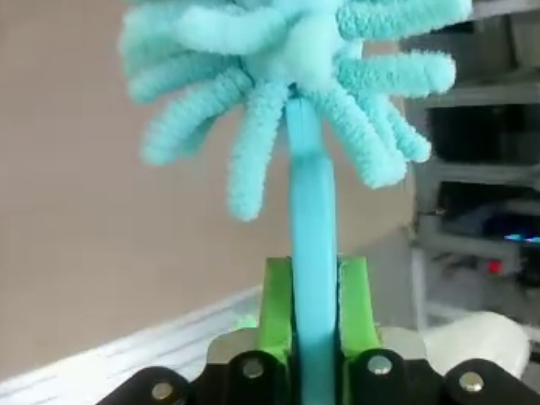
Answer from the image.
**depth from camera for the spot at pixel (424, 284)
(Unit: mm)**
2358 millimetres from the camera.

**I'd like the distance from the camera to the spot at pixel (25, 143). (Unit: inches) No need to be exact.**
Roughly 22 inches from the viewpoint.

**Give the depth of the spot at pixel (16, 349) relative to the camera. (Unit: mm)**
Roughly 572 millimetres.

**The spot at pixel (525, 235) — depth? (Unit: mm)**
Somewhere near 2286 millimetres.

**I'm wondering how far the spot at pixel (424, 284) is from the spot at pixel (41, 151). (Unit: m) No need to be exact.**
It's about 2.05 metres.

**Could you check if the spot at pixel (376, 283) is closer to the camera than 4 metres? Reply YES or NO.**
YES

